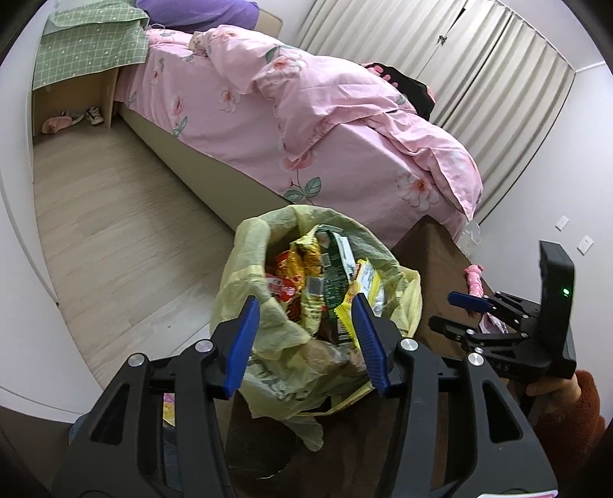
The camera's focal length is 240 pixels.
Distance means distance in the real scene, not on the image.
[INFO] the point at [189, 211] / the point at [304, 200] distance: 505 millimeters
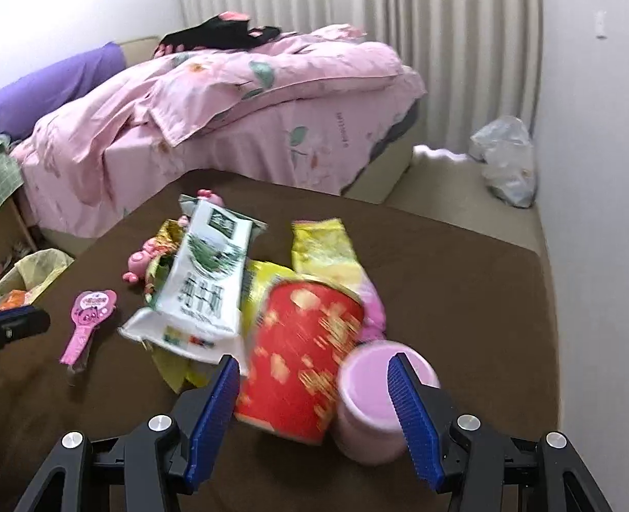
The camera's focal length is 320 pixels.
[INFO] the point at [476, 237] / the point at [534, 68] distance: 1845 millimeters
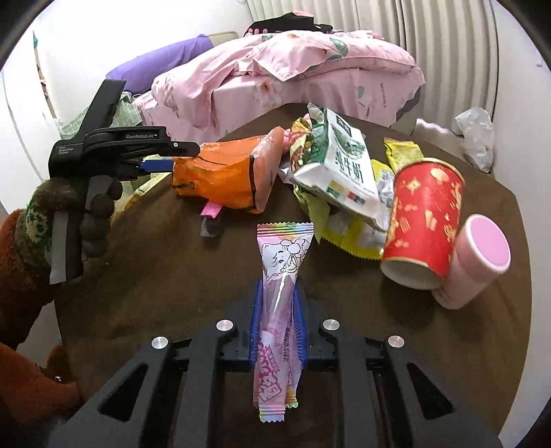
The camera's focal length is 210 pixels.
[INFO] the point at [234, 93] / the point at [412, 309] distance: 633 millimeters
